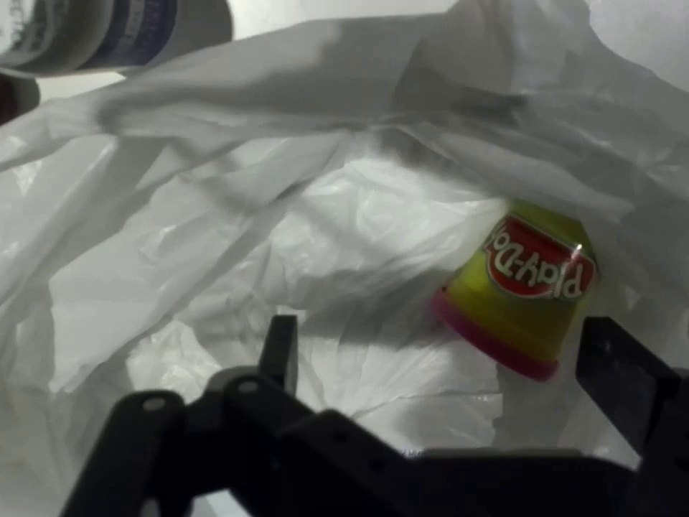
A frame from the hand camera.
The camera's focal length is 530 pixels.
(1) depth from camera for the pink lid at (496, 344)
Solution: I'd say 17.6 centimetres.
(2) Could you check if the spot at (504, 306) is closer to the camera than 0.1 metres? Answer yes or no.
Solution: No.
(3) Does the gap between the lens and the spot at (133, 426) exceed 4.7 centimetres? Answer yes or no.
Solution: Yes.
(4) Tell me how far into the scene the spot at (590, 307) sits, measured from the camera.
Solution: About 18.9 centimetres.
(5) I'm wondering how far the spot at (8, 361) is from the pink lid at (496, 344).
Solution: Close to 16.9 centimetres.
